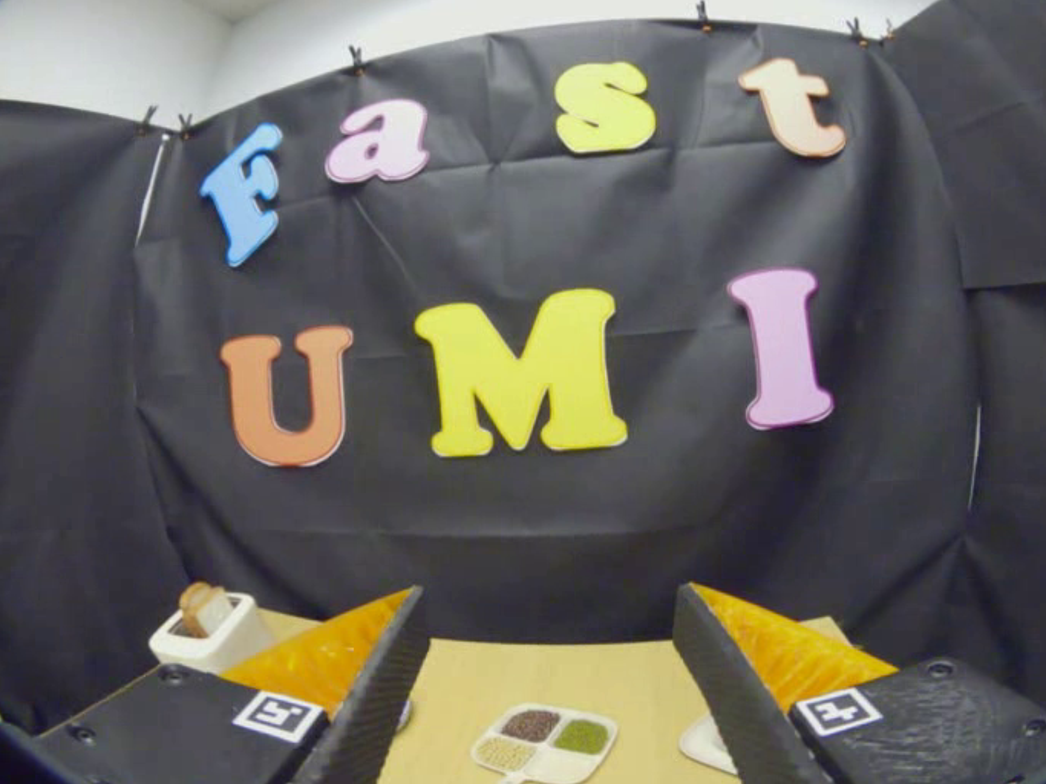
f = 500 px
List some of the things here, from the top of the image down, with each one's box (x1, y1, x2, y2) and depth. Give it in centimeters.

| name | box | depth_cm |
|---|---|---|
| blue letter F | [199, 122, 282, 268] | 83.4 |
| pink letter I | [727, 268, 833, 430] | 80.8 |
| yellow letter M | [413, 289, 628, 458] | 82.3 |
| orange letter U | [221, 326, 354, 467] | 82.6 |

